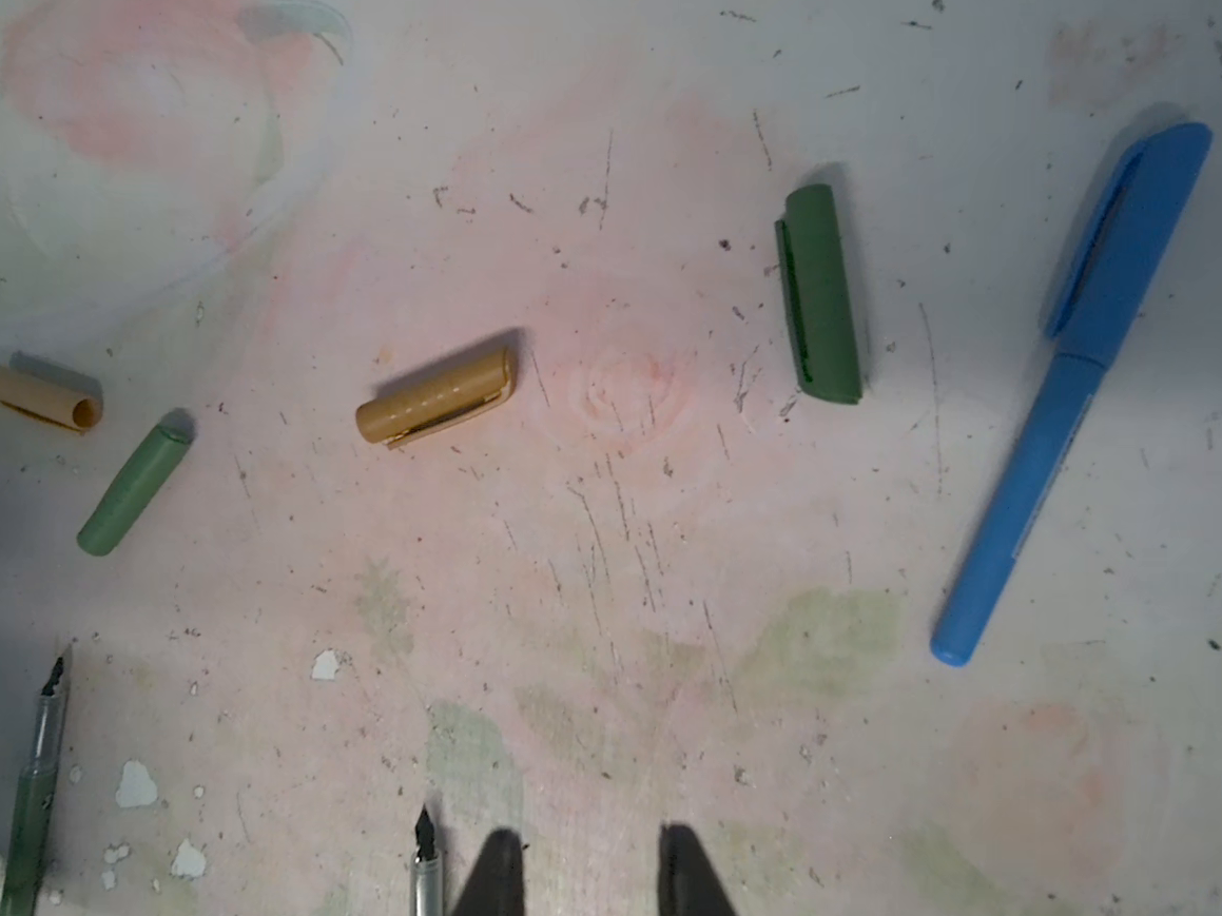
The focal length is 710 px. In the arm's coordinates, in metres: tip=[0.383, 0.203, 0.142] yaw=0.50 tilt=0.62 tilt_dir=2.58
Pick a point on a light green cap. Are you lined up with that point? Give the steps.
Light green cap: pixel (133, 479)
Going straight down, the gripper lands at: (711, 668)
Offset right in the picture ≈ -0.216 m
Offset up in the picture ≈ 0.055 m
Picture right, in the arm's axes = (cos(yaw), sin(yaw)) = (cos(0.50), sin(0.50)) = (0.878, 0.479)
Picture up, in the arm's axes = (-sin(yaw), cos(yaw)) = (-0.479, 0.878)
Move = offset right × picture right + offset up × picture up = -0.216 × (0.878, 0.479) + 0.055 × (-0.479, 0.878) = (-0.216, -0.055) m
Target = tip + move = (0.383, 0.203) + (-0.216, -0.055) = (0.167, 0.148) m
Length of the move = √((-0.216)² + (-0.055)²) = 0.223 m
Lined up (within 0.02 m)? 0.223 ≥ 0.02, so no
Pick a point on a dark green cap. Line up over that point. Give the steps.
Dark green cap: pixel (818, 294)
Going straight down, the gripper lands at: (711, 668)
Offset right in the picture ≈ 0.033 m
Offset up in the picture ≈ 0.100 m
Picture right, in the arm's axes = (cos(yaw), sin(yaw)) = (cos(0.50), sin(0.50)) = (0.878, 0.479)
Picture up, in the arm's axes = (-sin(yaw), cos(yaw)) = (-0.479, 0.878)
Move = offset right × picture right + offset up × picture up = 0.033 × (0.878, 0.479) + 0.100 × (-0.479, 0.878) = (-0.019, 0.104) m
Target = tip + move = (0.383, 0.203) + (-0.019, 0.104) = (0.364, 0.307) m
Length of the move = √((-0.019)² + 0.104²) = 0.106 m
Lined up before the move (within 0.02 m)? 0.106 ≥ 0.02, so no
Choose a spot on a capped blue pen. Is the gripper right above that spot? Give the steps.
Capped blue pen: pixel (1071, 389)
Going straight down, the gripper lands at: (711, 668)
Offset right in the picture ≈ 0.094 m
Offset up in the picture ≈ 0.073 m
Picture right, in the arm's axes = (cos(yaw), sin(yaw)) = (cos(0.50), sin(0.50)) = (0.878, 0.479)
Picture up, in the arm's axes = (-sin(yaw), cos(yaw)) = (-0.479, 0.878)
Move = offset right × picture right + offset up × picture up = 0.094 × (0.878, 0.479) + 0.073 × (-0.479, 0.878) = (0.048, 0.109) m
Target = tip + move = (0.383, 0.203) + (0.048, 0.109) = (0.431, 0.312) m
Length of the move = √(0.048² + 0.109²) = 0.119 m
Lined up (within 0.02 m)? 0.119 ≥ 0.02, so no
